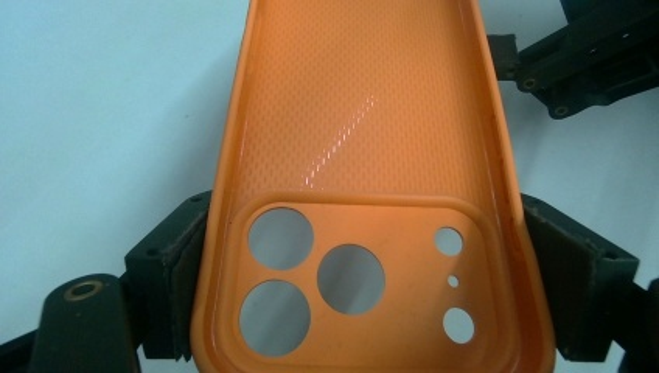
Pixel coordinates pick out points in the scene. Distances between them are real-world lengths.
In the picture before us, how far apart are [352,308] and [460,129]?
94 millimetres

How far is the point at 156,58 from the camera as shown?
19.1 cm

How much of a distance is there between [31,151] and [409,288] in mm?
193

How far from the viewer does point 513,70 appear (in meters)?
0.149

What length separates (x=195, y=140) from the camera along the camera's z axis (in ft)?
0.575

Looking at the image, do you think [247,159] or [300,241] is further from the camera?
[300,241]

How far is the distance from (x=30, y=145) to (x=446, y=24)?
0.205 meters

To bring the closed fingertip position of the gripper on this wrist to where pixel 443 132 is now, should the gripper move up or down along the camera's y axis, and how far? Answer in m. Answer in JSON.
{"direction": "up", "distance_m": 0.024}

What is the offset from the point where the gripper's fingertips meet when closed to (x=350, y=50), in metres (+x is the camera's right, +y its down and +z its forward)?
(-0.002, -0.057, 0.010)

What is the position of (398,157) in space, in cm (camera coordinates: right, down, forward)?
(2.0, -0.8, 9.8)

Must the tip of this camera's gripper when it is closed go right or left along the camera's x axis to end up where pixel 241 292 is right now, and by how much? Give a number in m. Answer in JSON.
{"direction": "left", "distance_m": 0.031}

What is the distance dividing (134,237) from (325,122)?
113 millimetres

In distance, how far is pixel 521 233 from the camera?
0.081m

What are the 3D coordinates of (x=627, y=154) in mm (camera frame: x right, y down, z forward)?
(173, -19, 195)

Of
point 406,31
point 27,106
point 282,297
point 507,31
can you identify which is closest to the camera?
point 406,31

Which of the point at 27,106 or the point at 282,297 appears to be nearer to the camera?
the point at 282,297

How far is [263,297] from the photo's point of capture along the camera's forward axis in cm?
15.2

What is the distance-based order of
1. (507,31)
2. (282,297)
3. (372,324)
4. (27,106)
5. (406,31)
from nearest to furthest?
(372,324), (406,31), (282,297), (27,106), (507,31)

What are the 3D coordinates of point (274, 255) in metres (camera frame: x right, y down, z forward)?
(-0.026, 0.032, 0.159)

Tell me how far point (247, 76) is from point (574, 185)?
18.3 cm

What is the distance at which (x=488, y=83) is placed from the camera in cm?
10.1

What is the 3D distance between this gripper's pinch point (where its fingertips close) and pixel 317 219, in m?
0.028

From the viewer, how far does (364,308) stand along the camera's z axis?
0.506ft

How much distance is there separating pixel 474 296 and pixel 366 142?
50mm

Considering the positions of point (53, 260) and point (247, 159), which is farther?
point (53, 260)

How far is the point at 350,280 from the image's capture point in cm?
15.8

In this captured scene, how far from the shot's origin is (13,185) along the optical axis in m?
0.160
